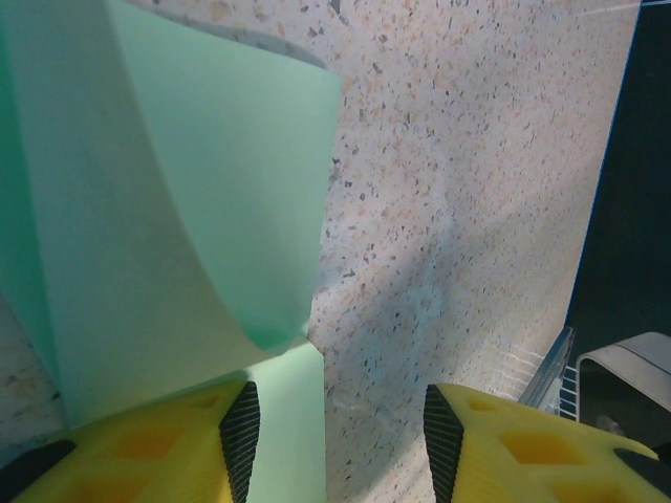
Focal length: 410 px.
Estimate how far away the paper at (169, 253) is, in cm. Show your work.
Real size ≈ 6.6 cm
Edges: (169, 21), (169, 392)
Apparent size = 392 - 21 = 371 px
Depth = focal length × real size / apparent size = 410 × 6.6 / 371 = 7.3 cm
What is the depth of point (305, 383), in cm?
11.3
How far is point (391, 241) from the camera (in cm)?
13.3
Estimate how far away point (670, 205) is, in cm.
42.4
